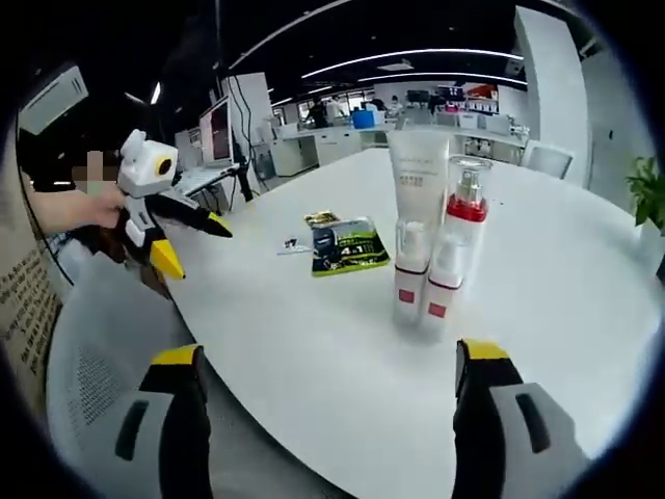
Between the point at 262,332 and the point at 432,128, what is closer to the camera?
the point at 262,332

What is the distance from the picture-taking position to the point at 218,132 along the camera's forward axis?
0.607 metres

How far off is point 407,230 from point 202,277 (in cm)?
37.8

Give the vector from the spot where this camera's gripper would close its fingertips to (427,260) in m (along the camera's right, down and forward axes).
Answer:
(0.070, -0.046, 0.041)

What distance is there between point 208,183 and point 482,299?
0.712 metres

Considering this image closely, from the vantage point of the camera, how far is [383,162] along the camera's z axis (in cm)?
83.3

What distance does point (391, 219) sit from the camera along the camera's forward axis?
1.393 feet

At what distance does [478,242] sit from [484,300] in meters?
0.105

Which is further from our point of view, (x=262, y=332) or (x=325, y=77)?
(x=325, y=77)

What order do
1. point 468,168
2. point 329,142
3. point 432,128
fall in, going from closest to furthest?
point 468,168 < point 432,128 < point 329,142

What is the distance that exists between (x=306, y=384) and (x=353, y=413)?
0.184ft

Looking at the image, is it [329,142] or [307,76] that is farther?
[307,76]

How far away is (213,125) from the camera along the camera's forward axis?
0.617 metres

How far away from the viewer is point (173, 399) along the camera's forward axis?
0.050 meters

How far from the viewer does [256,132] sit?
3571 mm

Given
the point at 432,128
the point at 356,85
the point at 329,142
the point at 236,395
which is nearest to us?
the point at 236,395

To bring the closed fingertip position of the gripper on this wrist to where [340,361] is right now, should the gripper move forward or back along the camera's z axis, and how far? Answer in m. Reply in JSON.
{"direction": "forward", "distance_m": 0.074}

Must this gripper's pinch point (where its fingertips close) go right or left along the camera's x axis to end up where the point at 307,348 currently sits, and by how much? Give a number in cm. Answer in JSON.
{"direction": "left", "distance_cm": 3.7}

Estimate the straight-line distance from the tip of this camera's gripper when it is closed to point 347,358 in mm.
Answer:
95

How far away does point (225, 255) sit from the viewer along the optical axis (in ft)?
1.386

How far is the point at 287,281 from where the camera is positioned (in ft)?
1.060

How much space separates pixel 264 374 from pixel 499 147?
463.6 centimetres

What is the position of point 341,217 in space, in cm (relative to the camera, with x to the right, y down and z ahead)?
(2.4, -6.8, 46.6)

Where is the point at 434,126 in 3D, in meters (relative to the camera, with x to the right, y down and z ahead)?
(1.502, -1.771, 2.515)

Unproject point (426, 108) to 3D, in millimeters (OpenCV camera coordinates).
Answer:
(1991, -2915, 3511)

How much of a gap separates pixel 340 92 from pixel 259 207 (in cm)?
561.8

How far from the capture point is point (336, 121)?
3.716m
